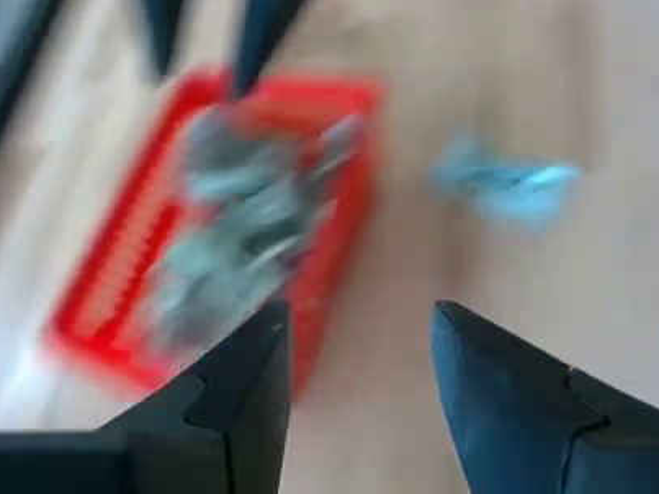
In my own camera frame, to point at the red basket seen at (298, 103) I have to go up.
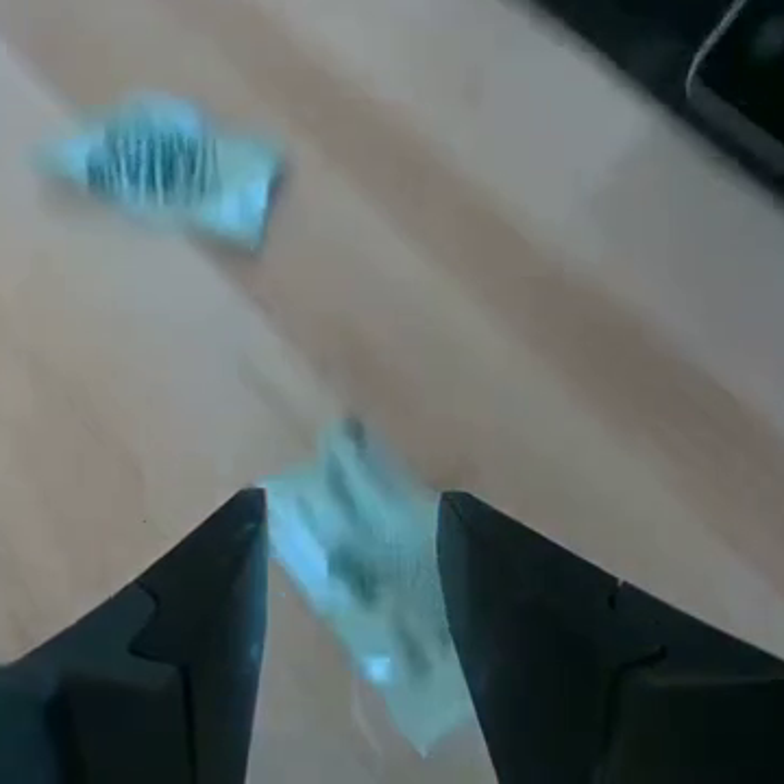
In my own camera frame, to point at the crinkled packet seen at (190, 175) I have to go up.
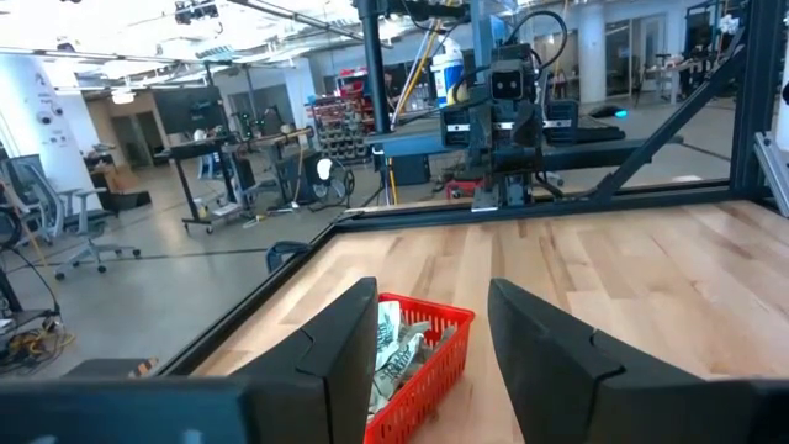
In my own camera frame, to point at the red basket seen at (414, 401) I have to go down.
